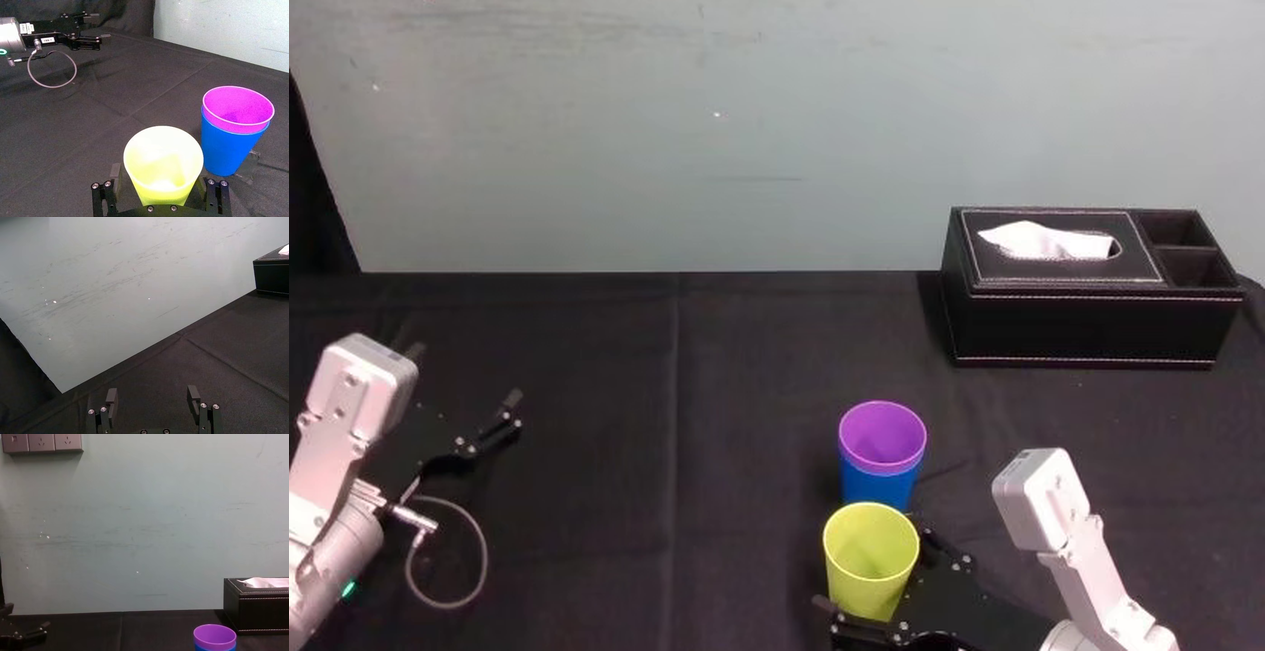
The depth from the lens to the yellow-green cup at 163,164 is 18.5 cm.
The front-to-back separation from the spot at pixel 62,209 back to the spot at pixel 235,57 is 53.4 cm.
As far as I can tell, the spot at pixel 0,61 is 54.7 cm from the camera.
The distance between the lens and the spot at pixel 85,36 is 32.7 cm.
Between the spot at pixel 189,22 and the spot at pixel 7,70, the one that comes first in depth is the spot at pixel 7,70.
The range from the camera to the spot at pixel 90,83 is 41.0 cm.
